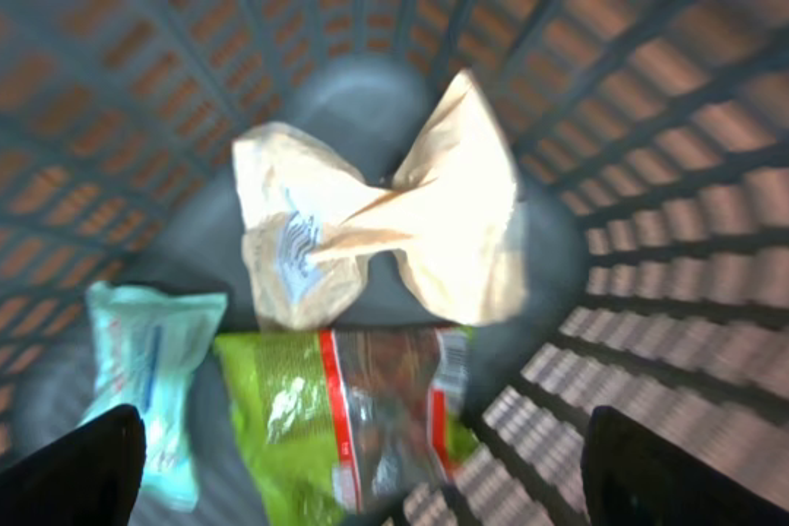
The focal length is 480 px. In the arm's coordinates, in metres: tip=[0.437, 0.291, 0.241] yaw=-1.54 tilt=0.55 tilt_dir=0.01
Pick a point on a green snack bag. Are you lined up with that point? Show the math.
Green snack bag: at (347, 395)
Going straight down, the gripper lands at: (348, 349)
Gap right in the picture ≈ -0.001 m
Gap up in the picture ≈ -0.026 m
Picture right, in the arm's axes = (cos(yaw), sin(yaw)) = (cos(-1.54), sin(-1.54)) = (0.031, -1.000)
Picture up, in the arm's axes = (-sin(yaw), cos(yaw)) = (1.000, 0.031)
Move = gap right × picture right + gap up × picture up = -0.001 × (0.031, -1.000) + (-0.026) × (1.000, 0.031) = (-0.026, 0.000) m
New position = tip + move = (0.437, 0.291) + (-0.026, 0.000) = (0.411, 0.291) m
Distance to move = √((-0.026)² + 0.000²) = 0.026 m
Lined up (within 0.02 m)? 0.026 ≥ 0.02, so no
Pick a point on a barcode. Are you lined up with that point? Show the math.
Barcode: at (450, 377)
Going straight down, the gripper lands at: (348, 349)
Gap right in the picture ≈ 0.062 m
Gap up in the picture ≈ -0.016 m
Picture right, in the arm's axes = (cos(yaw), sin(yaw)) = (cos(-1.54), sin(-1.54)) = (0.031, -1.000)
Picture up, in the arm's axes = (-sin(yaw), cos(yaw)) = (1.000, 0.031)
Move = gap right × picture right + gap up × picture up = 0.062 × (0.031, -1.000) + (-0.016) × (1.000, 0.031) = (-0.014, -0.062) m
New position = tip + move = (0.437, 0.291) + (-0.014, -0.062) = (0.423, 0.229) m
Distance to move = √((-0.014)² + (-0.062)²) = 0.064 m
Lined up (within 0.02 m)? 0.064 ≥ 0.02, so no
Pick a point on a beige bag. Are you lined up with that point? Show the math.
Beige bag: at (434, 219)
Going straight down, the gripper lands at: (348, 349)
Gap right in the picture ≈ 0.046 m
Gap up in the picture ≈ 0.075 m
Picture right, in the arm's axes = (cos(yaw), sin(yaw)) = (cos(-1.54), sin(-1.54)) = (0.031, -1.000)
Picture up, in the arm's axes = (-sin(yaw), cos(yaw)) = (1.000, 0.031)
Move = gap right × picture right + gap up × picture up = 0.046 × (0.031, -1.000) + 0.075 × (1.000, 0.031) = (0.076, -0.044) m
New position = tip + move = (0.437, 0.291) + (0.076, -0.044) = (0.513, 0.247) m
Distance to move = √(0.076² + (-0.044)²) = 0.088 m
Lined up (within 0.02 m)? 0.088 ≥ 0.02, so no
